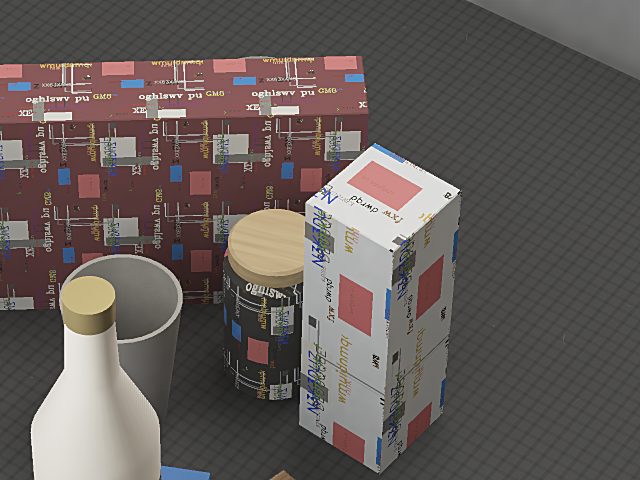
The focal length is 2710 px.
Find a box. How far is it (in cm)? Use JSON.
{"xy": [377, 305], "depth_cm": 171.4}
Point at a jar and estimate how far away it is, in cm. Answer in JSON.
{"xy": [264, 303], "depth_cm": 179.3}
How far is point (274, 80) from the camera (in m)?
1.830
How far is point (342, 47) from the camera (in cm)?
213.1
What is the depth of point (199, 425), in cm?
184.9
